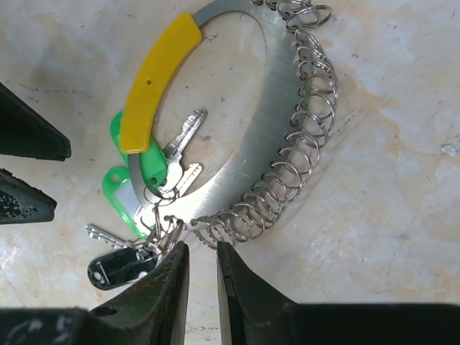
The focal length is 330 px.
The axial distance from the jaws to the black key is 0.8 in.
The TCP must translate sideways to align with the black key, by 2.3 in to the left.
